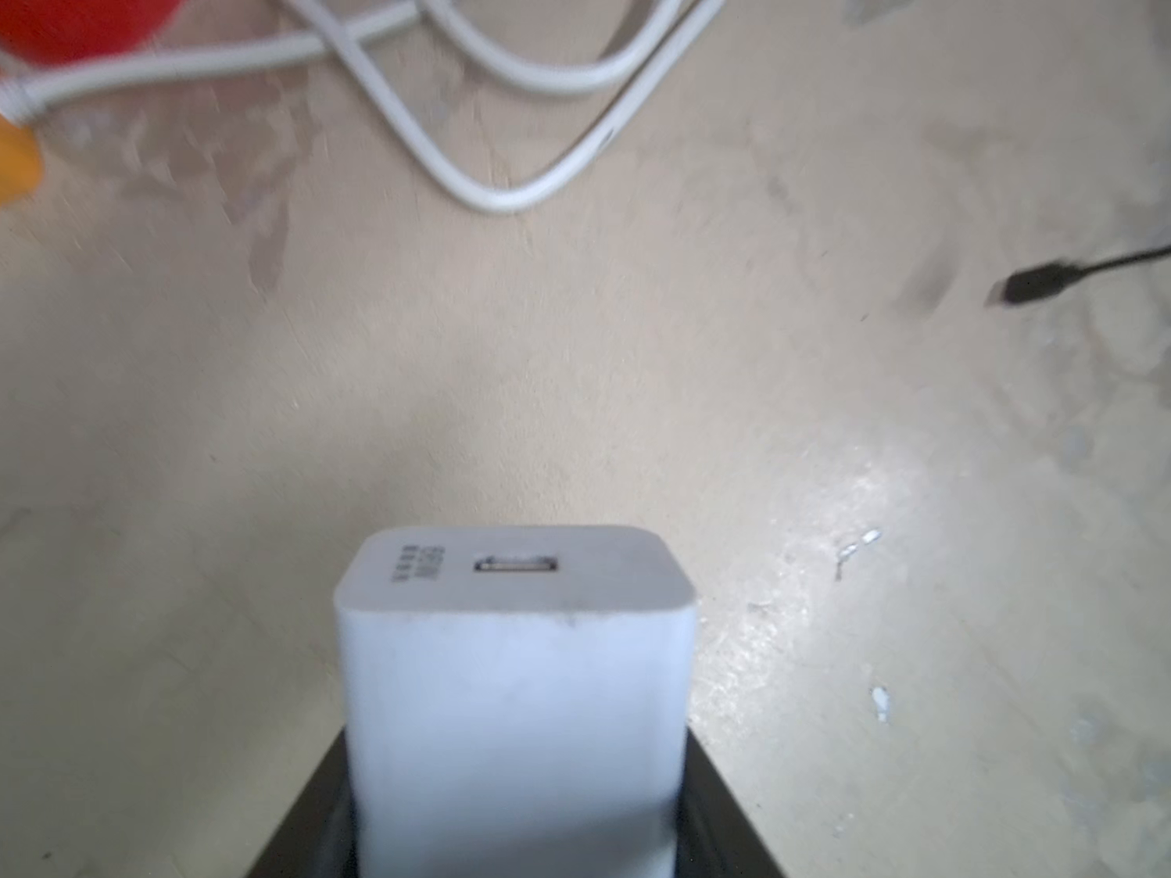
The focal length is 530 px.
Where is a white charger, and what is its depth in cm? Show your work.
Pixel: (517, 636)
Opposite edges: (347, 728), (686, 726)
Apparent size = √((686 - 347)² + (728 - 726)²) = 339 px
True size ≈ 4.6 cm
Distance from the camera = focal length · true size / apparent size = 530 · 4.6 / 339 = 7.2 cm
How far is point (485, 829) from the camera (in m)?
0.073
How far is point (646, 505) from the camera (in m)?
0.182
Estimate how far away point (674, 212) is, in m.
0.190
